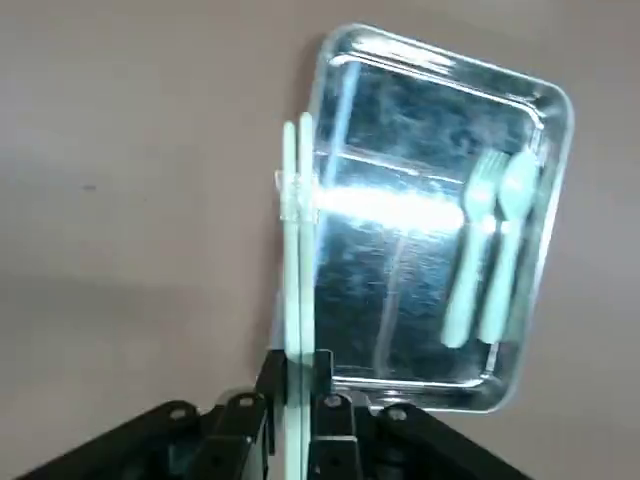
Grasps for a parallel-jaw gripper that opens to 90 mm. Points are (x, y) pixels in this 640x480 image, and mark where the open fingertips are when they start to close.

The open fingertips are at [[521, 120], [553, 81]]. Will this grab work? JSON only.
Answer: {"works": true}

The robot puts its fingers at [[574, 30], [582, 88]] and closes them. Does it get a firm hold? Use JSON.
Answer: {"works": false, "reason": "misses"}

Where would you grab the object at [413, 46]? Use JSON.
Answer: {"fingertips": [[502, 105], [513, 64]]}

